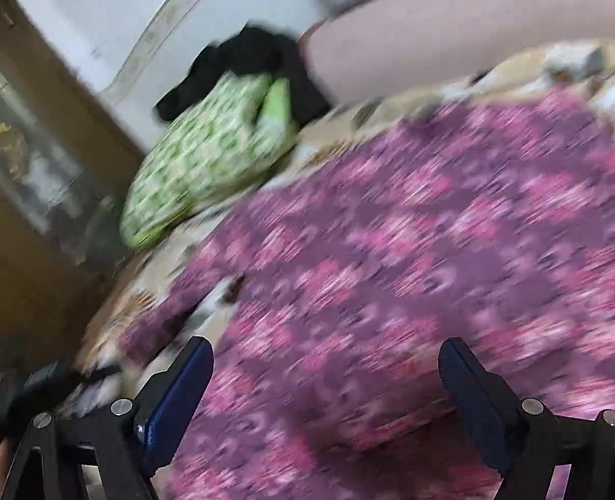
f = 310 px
Q: Depth of the green pillow at x=201, y=155 from the viewer?
(a) 30 centimetres
(b) 54 centimetres
(c) 16 centimetres
(d) 9 centimetres
A: b
Q: Quick one: depth of point x=505, y=330?
(a) 16 centimetres
(b) 63 centimetres
(c) 32 centimetres
A: a
Q: Of the two, point x=343, y=160 and point x=113, y=244, which one is farther back?
(a) point x=343, y=160
(b) point x=113, y=244
A: b
Q: Is it point x=558, y=285 or point x=522, y=78 that's farther from the camera?
(a) point x=558, y=285
(b) point x=522, y=78
A: b
